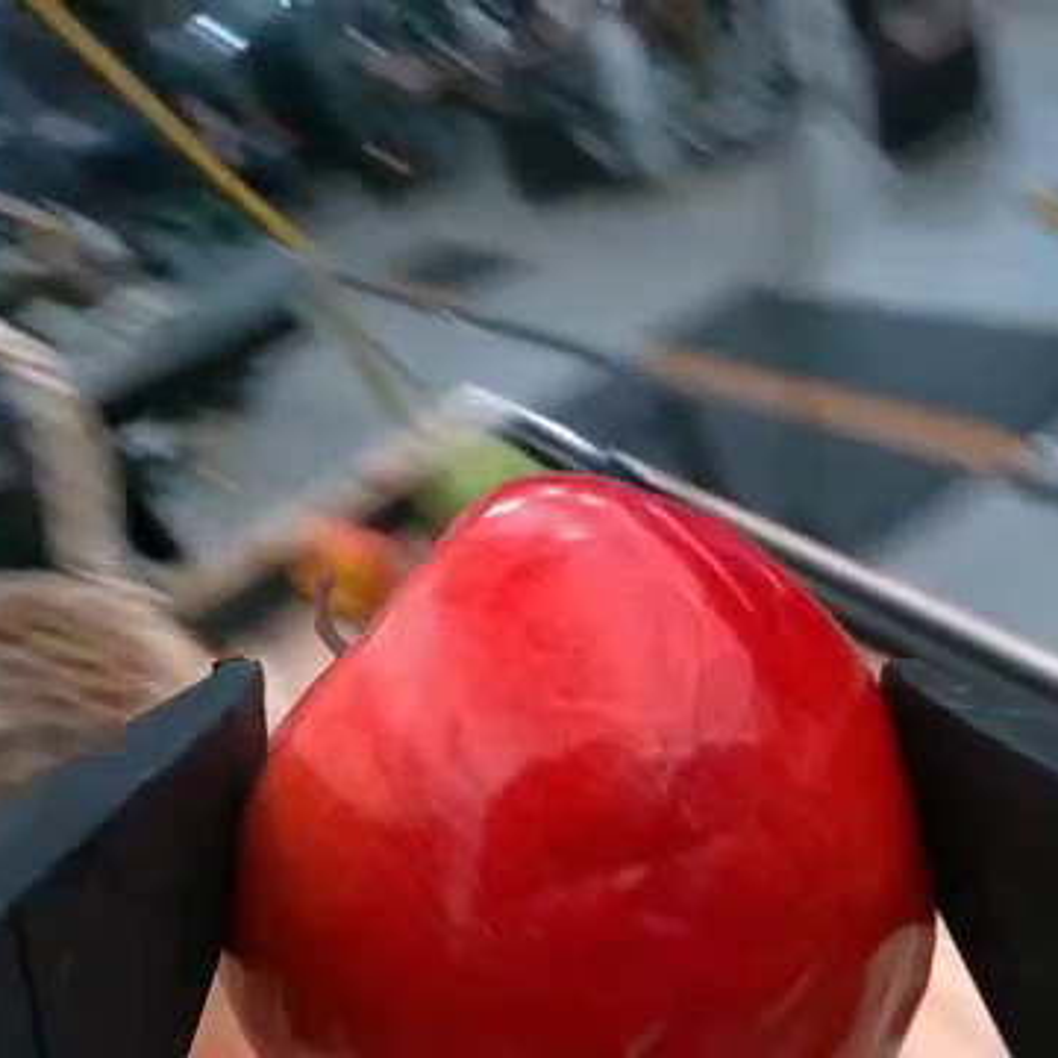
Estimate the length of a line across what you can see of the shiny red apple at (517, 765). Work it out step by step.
Real size ≈ 6.1 cm
Edge pixels: (265, 765), (900, 765)
Size in the image = 900 − 265 = 635 px
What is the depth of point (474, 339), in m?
3.887
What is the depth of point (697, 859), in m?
0.078
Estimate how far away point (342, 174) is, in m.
5.221
